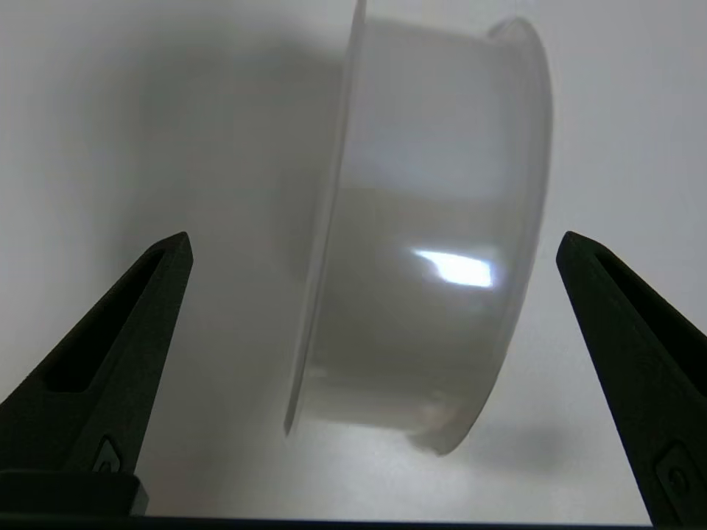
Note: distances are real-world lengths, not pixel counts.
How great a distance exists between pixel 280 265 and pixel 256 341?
0.098 feet

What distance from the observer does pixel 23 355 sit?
166 mm

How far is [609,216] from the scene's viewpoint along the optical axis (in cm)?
20.0

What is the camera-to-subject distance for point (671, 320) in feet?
0.294

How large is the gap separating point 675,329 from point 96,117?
0.631 ft

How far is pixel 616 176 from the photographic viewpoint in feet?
0.662

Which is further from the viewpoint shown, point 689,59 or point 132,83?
point 689,59

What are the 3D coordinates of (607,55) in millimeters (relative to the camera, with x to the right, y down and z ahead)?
(107, -89, 207)

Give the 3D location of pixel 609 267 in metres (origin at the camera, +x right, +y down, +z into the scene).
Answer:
(0.055, 0.001, 0.105)

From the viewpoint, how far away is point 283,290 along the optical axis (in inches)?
7.09

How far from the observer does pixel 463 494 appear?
18.1 cm

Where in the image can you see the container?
[424,243]

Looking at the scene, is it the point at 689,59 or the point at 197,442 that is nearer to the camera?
the point at 197,442

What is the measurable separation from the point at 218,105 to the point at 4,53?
83 mm

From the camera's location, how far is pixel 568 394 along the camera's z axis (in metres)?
0.190

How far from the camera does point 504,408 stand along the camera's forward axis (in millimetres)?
187

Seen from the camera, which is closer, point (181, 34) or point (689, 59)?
point (181, 34)

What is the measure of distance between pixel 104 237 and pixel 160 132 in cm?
4.5
